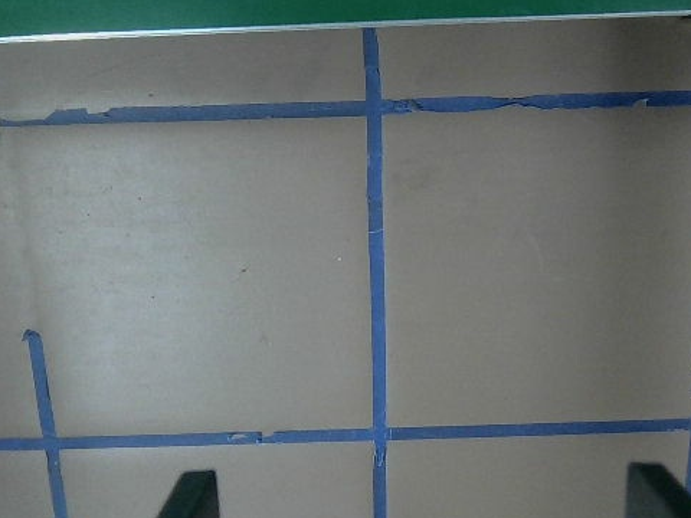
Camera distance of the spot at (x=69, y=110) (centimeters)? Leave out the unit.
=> 44.8
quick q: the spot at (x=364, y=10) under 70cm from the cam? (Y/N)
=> Y.
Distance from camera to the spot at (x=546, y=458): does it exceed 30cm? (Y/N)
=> Y.
